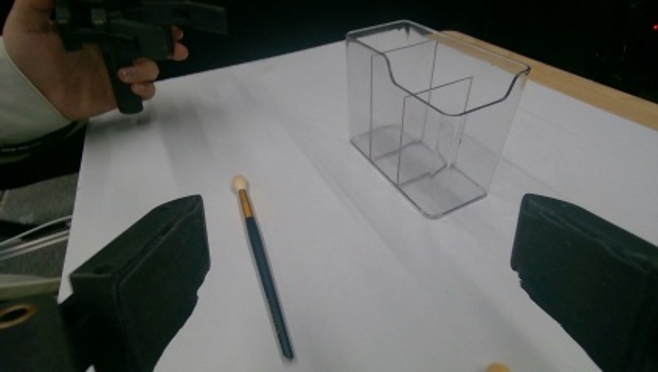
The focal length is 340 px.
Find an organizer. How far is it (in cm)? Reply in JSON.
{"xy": [435, 89], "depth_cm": 22.9}
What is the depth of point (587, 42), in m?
1.28
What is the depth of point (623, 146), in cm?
29.9
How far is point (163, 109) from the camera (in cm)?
40.4
